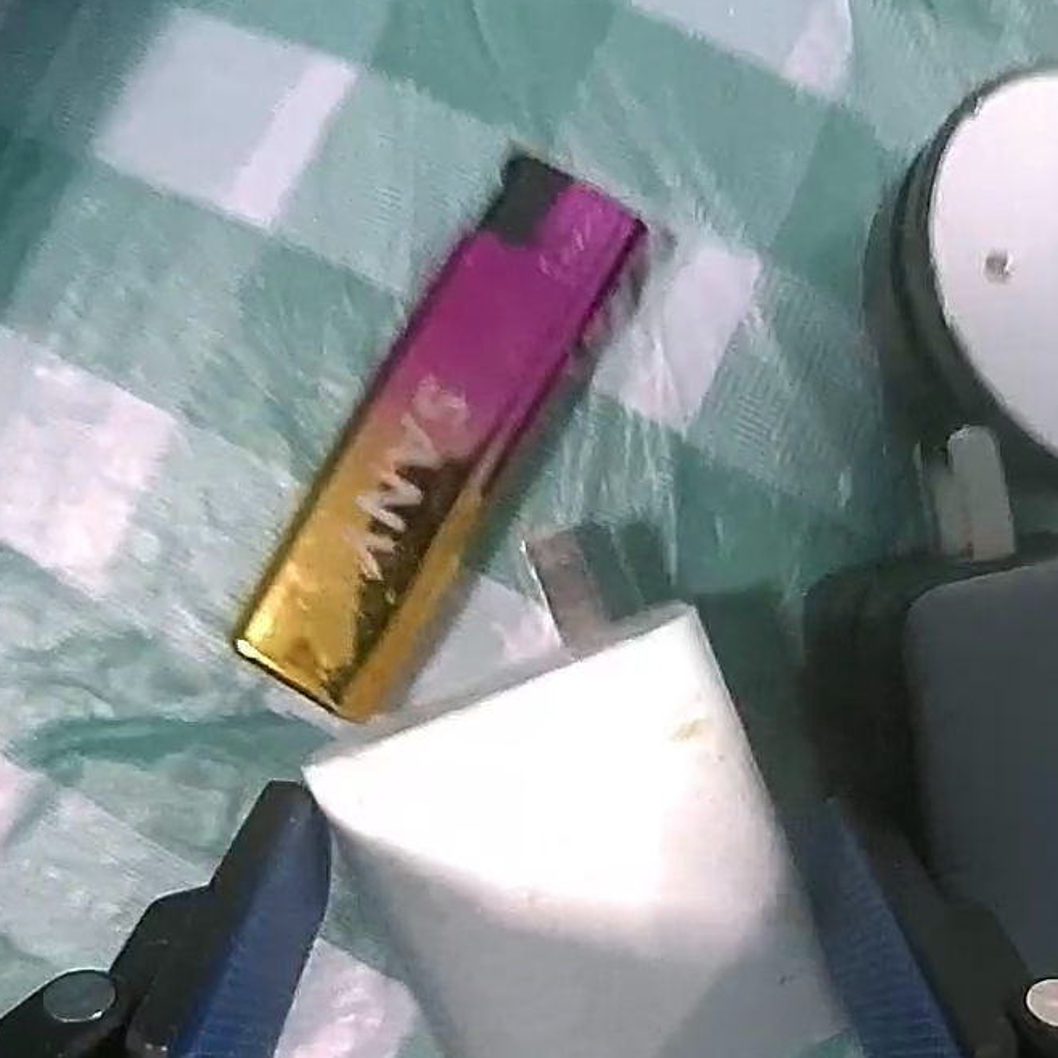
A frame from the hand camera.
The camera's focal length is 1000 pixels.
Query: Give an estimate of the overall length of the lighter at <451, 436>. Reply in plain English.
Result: Estimated 3.1 inches.
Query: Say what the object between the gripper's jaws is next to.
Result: The white block between the jaws is next to a lighter.
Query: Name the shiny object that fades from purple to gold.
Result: A lighter
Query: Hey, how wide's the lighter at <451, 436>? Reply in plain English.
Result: Roughly 0.9 inches.
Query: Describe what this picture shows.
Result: A robot gripper is around a white block with a metal prong, beside a shiny purple and gold lighter on a green and white checked cloth, with a round white-topped object and a dark grey object on the right.
